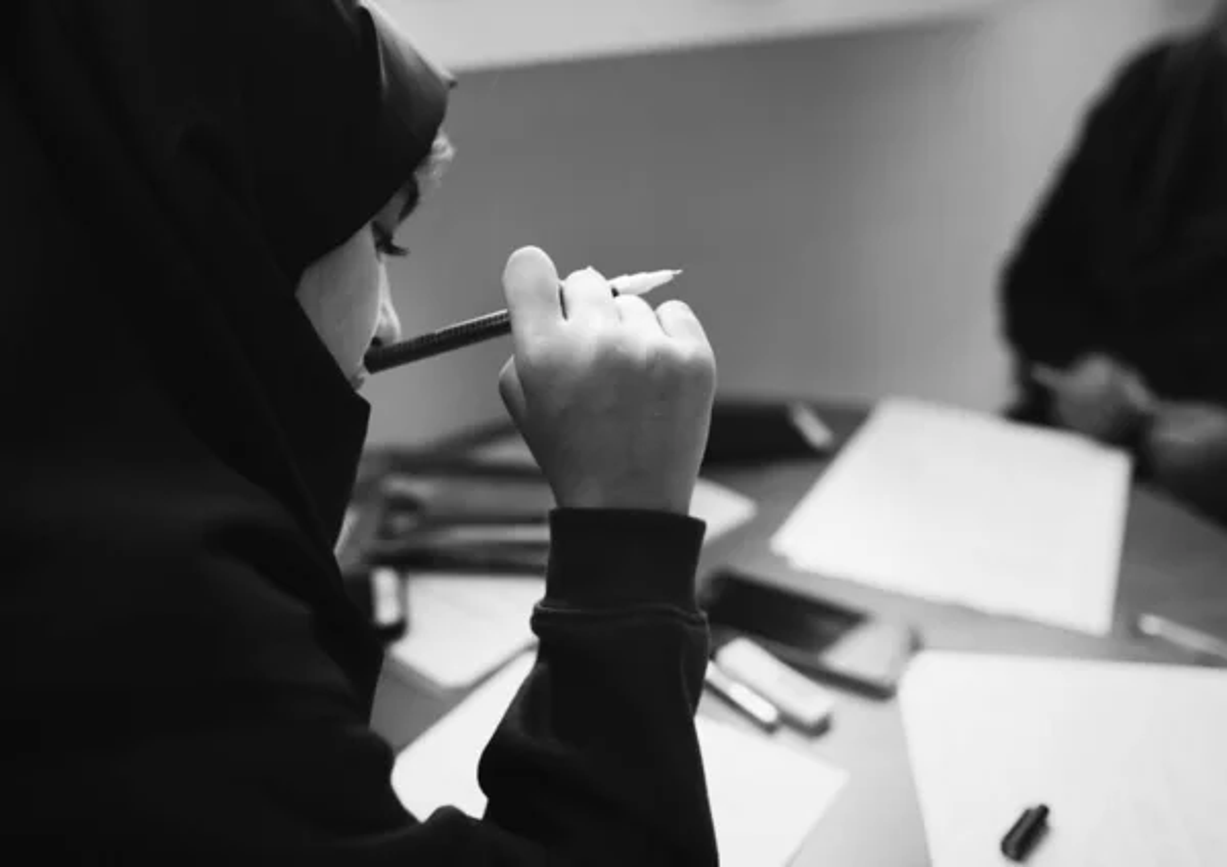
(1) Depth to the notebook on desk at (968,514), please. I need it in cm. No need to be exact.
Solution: 97
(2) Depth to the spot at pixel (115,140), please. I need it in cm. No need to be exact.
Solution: 55
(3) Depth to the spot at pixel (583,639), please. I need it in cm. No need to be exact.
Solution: 60
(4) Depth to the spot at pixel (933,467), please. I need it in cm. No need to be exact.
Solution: 103
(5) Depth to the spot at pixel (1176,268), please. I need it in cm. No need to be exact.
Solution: 134
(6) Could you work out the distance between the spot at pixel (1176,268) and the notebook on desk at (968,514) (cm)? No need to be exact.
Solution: 53
